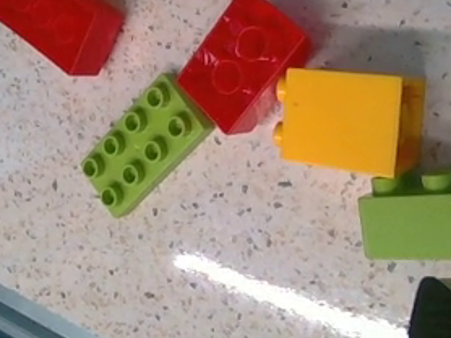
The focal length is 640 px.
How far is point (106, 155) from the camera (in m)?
0.282
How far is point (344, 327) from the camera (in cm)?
23.4
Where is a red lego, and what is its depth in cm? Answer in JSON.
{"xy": [255, 43], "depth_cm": 23.2}
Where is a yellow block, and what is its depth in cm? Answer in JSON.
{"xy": [346, 121], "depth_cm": 20.2}
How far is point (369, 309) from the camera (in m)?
0.229
